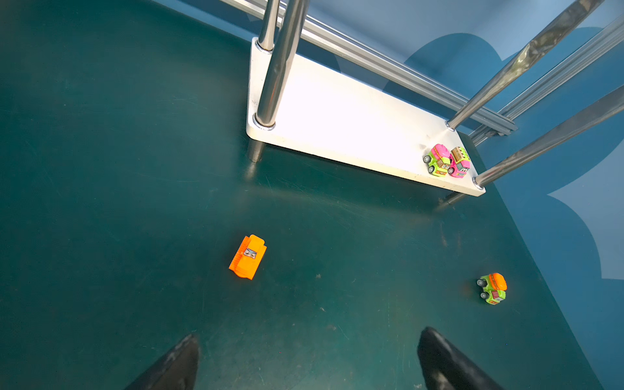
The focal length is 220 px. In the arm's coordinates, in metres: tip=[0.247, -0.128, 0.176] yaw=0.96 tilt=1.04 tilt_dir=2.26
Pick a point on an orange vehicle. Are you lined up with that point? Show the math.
Orange vehicle: at (248, 257)
Where the gripper would land if lowered vertically: (238, 347)
Error right in the image: about -0.006 m (as if seen from straight overhead; perspective puts the point's pixel right of the landing spot)
Error up in the image: about 0.080 m
Image right, in the arm's axes = (cos(yaw), sin(yaw)) = (cos(0.96), sin(0.96)) = (0.574, 0.819)
Image up, in the arm's axes = (-sin(yaw), cos(yaw)) = (-0.819, 0.574)
Move = error right * image right + error up * image up = -0.006 * (0.574, 0.819) + 0.080 * (-0.819, 0.574) = (-0.069, 0.041) m
Goal = tip + move = (0.247, -0.128) + (-0.069, 0.041) = (0.178, -0.087) m
Distance to move = sqrt((-0.069)^2 + 0.041^2) = 0.080 m
Lined up (within 0.02 m)? 0.080 >= 0.02, so no
